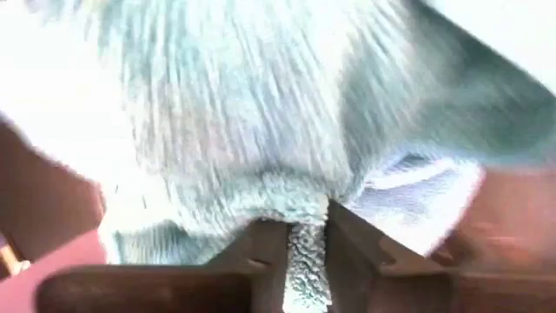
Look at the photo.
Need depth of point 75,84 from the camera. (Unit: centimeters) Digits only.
9.3
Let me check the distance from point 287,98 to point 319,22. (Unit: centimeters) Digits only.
2.5
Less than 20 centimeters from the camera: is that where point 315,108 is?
yes
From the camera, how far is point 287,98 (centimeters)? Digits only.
9.2
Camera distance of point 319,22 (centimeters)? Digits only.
8.8
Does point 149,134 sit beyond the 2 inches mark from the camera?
yes
